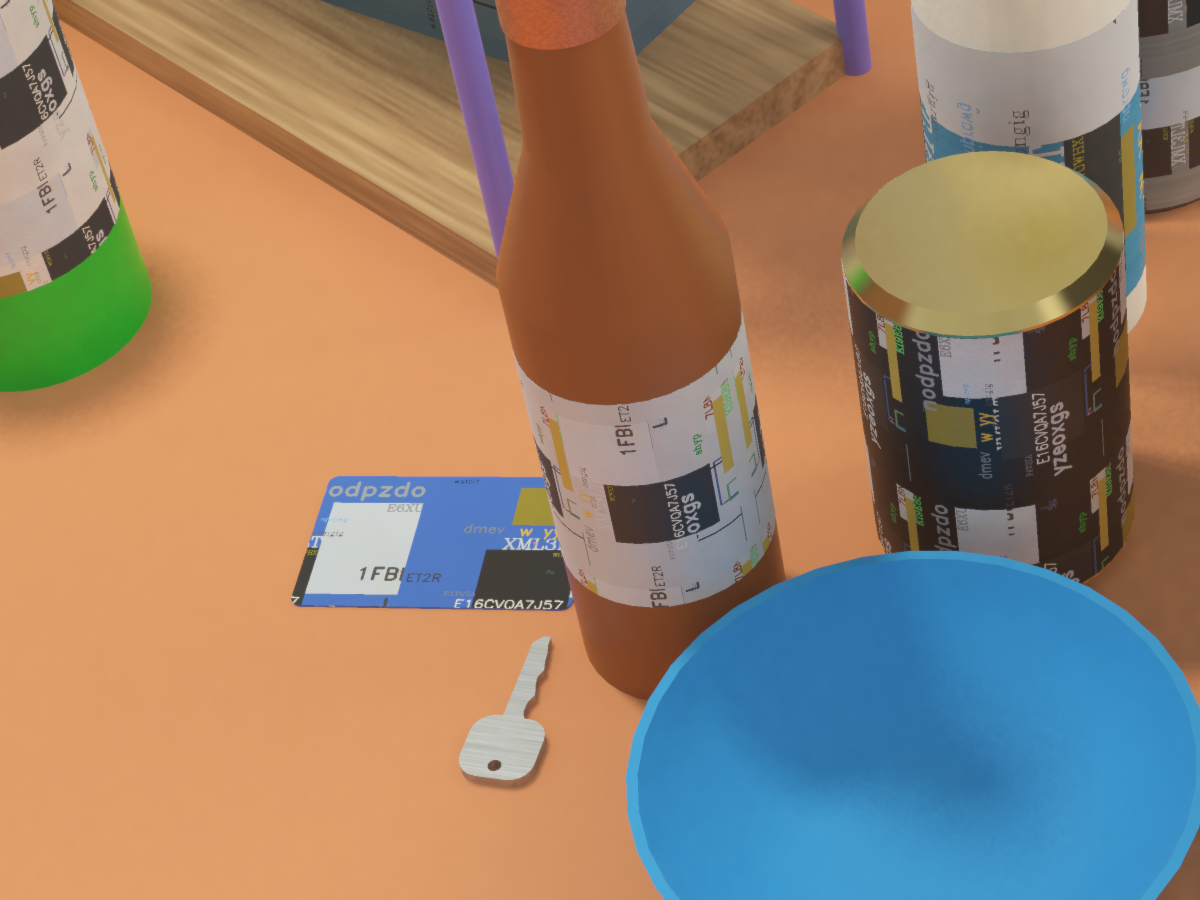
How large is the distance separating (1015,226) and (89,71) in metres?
0.444

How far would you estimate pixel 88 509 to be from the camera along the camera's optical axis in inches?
34.75

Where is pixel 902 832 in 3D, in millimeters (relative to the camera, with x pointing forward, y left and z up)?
(737, -79, -100)

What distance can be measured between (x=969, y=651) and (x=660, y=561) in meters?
0.088

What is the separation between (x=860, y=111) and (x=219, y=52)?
9.31 inches

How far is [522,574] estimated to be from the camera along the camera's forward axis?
83.1cm

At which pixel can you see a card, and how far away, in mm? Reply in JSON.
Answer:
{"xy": [434, 545], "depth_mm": 846}

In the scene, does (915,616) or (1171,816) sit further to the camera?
(915,616)

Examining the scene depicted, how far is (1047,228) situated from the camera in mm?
738

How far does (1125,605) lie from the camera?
78.7 cm

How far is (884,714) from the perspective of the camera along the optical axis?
76.2 centimetres

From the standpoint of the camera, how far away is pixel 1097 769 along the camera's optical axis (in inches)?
28.85

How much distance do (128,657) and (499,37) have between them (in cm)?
27.5

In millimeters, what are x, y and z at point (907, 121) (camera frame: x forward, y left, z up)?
(957, -104, 111)

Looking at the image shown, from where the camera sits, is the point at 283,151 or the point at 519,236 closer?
the point at 519,236

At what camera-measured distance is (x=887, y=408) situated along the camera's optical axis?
75.5 centimetres

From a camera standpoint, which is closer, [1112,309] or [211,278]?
[1112,309]

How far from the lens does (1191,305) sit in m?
0.870
